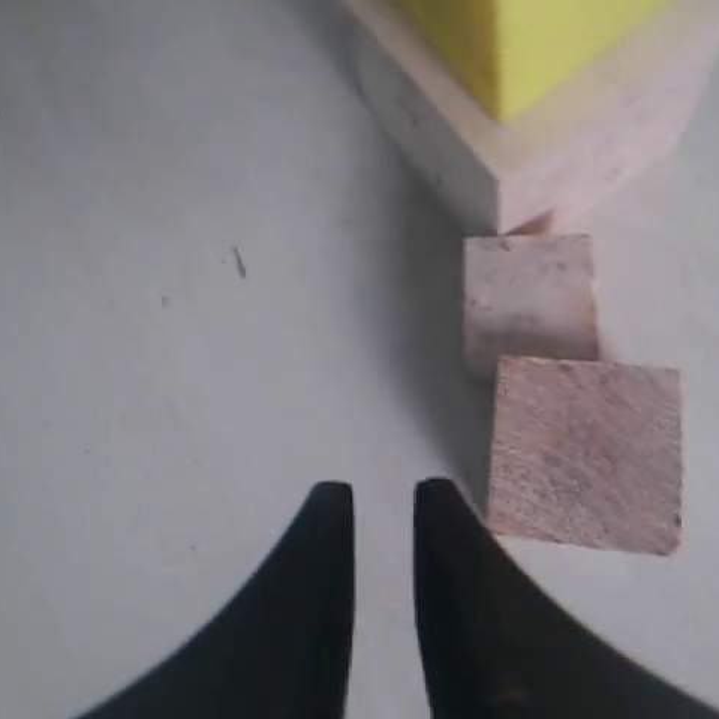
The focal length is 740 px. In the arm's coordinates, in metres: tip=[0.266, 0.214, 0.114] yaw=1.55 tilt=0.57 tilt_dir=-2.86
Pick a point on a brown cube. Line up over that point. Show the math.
Brown cube: at (584, 456)
Going straight down, the gripper lands at: (443, 502)
Offset right in the picture ≈ 0.041 m
Offset up in the picture ≈ 0.016 m
Picture right, in the arm's axes = (cos(yaw), sin(yaw)) = (cos(1.55), sin(1.55)) = (0.021, 1.000)
Picture up, in the arm's axes = (-sin(yaw), cos(yaw)) = (-1.000, 0.021)
Move = offset right × picture right + offset up × picture up = 0.041 × (0.021, 1.000) + 0.016 × (-1.000, 0.021) = (-0.015, 0.041) m
New position = tip + move = (0.266, 0.214) + (-0.015, 0.041) = (0.251, 0.255) m
Length of the move = √((-0.015)² + 0.041²) = 0.044 m
Lined up to begin with (within 0.02 m)? 0.044 ≥ 0.02, so no
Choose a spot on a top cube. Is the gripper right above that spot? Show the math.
Top cube: at (508, 51)
Going straight down, the gripper lands at: (443, 502)
Offset right in the picture ≈ 0.022 m
Offset up in the picture ≈ 0.101 m
Picture right, in the arm's axes = (cos(yaw), sin(yaw)) = (cos(1.55), sin(1.55)) = (0.021, 1.000)
Picture up, in the arm's axes = (-sin(yaw), cos(yaw)) = (-1.000, 0.021)
Move = offset right × picture right + offset up × picture up = 0.022 × (0.021, 1.000) + 0.101 × (-1.000, 0.021) = (-0.101, 0.024) m
New position = tip + move = (0.266, 0.214) + (-0.101, 0.024) = (0.165, 0.238) m
Length of the move = √((-0.101)² + 0.024²) = 0.104 m
Lined up (within 0.02 m)? 0.104 ≥ 0.02, so no
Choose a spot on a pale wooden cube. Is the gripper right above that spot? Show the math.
Pale wooden cube: at (529, 285)
Going straight down, the gripper lands at: (443, 502)
Offset right in the picture ≈ 0.029 m
Offset up in the picture ≈ 0.066 m
Picture right, in the arm's axes = (cos(yaw), sin(yaw)) = (cos(1.55), sin(1.55)) = (0.021, 1.000)
Picture up, in the arm's axes = (-sin(yaw), cos(yaw)) = (-1.000, 0.021)
Move = offset right × picture right + offset up × picture up = 0.029 × (0.021, 1.000) + 0.066 × (-1.000, 0.021) = (-0.065, 0.030) m
New position = tip + move = (0.266, 0.214) + (-0.065, 0.030) = (0.201, 0.244) m
Length of the move = √((-0.065)² + 0.030²) = 0.072 m
Lined up (within 0.02 m)? 0.072 ≥ 0.02, so no
